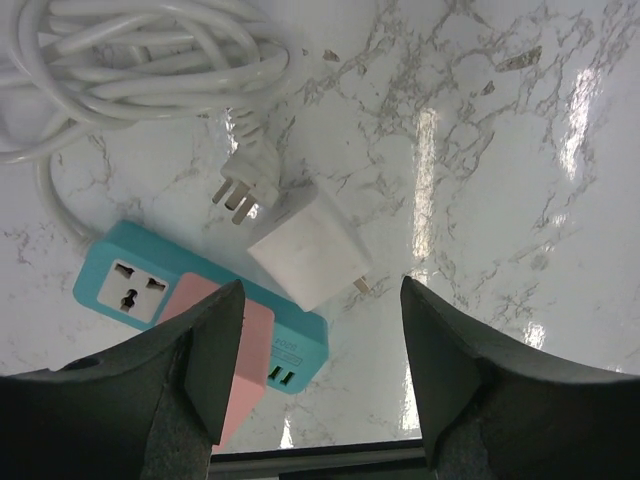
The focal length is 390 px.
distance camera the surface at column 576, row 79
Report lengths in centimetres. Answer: 22.3
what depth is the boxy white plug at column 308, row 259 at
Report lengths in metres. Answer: 0.226
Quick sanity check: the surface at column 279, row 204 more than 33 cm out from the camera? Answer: no
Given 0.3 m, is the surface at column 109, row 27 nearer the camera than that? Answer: yes
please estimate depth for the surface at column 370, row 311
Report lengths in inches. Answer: 11.1
